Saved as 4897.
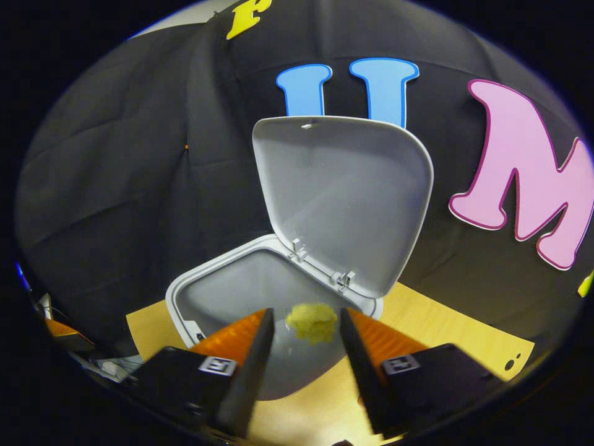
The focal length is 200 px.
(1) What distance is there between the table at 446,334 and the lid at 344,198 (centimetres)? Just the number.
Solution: 61.5
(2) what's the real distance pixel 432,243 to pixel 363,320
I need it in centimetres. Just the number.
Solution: 40.7
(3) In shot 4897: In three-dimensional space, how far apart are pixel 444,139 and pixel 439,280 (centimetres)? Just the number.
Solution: 40.8
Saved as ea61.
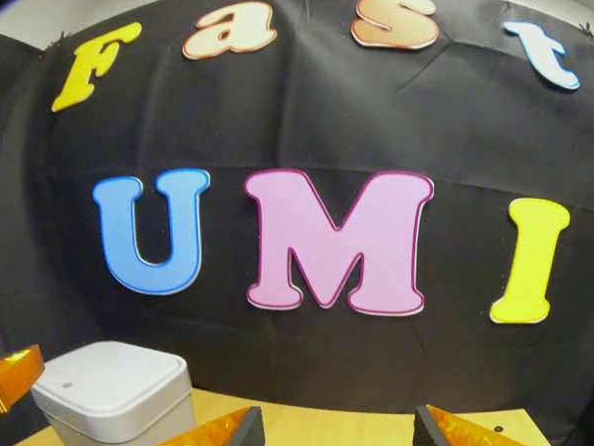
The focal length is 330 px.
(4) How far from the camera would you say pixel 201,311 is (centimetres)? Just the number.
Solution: 74.9
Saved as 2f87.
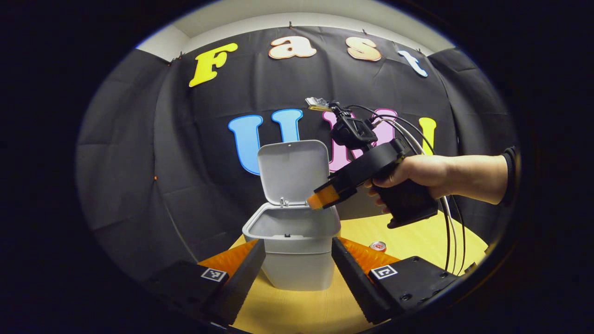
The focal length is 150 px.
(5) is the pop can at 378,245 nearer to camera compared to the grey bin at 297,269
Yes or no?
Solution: no
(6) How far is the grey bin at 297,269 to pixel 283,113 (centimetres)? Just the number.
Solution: 60.7
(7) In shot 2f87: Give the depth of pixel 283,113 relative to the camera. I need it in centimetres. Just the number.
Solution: 57.2
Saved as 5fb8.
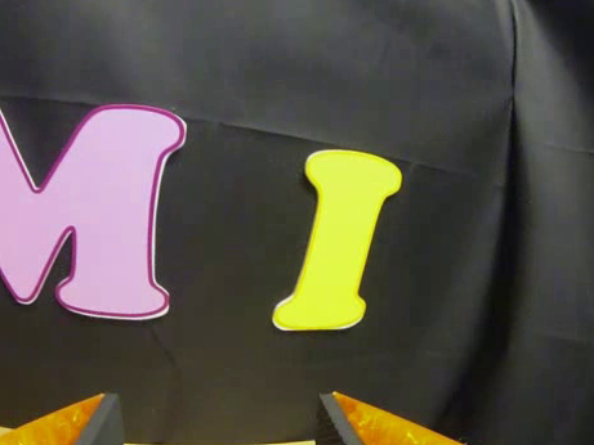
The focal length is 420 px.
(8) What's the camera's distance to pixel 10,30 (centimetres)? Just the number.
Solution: 42.4
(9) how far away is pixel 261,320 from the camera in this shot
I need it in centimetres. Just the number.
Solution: 65.8
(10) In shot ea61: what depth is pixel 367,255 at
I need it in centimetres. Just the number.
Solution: 66.2
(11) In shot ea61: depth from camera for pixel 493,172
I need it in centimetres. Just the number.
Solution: 61.5
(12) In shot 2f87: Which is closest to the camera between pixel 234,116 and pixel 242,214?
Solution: pixel 234,116
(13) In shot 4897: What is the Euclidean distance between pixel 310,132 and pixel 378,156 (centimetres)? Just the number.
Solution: 6.0
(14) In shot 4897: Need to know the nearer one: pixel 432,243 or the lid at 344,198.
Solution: lid at 344,198
